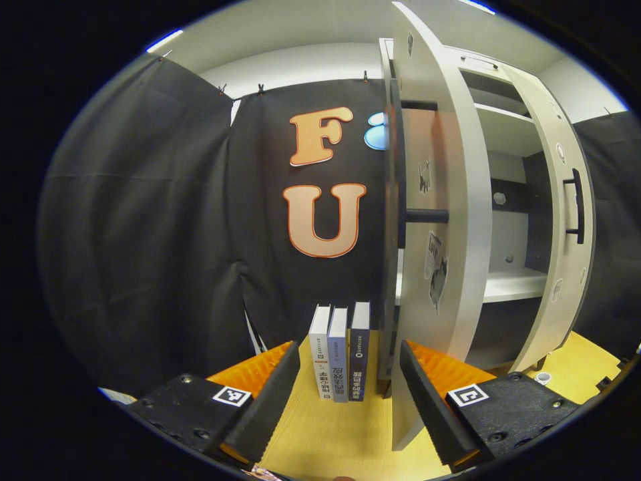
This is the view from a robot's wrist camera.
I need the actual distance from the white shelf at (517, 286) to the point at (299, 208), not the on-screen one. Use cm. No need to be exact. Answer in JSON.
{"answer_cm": 80}
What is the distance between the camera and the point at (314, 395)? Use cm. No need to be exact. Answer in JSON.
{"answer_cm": 41}
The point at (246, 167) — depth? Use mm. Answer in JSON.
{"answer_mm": 864}
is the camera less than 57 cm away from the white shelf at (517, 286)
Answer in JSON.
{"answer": true}
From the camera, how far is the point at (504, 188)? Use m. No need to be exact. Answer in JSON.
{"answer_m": 0.48}
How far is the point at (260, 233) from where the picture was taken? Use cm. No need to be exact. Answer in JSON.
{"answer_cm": 90}
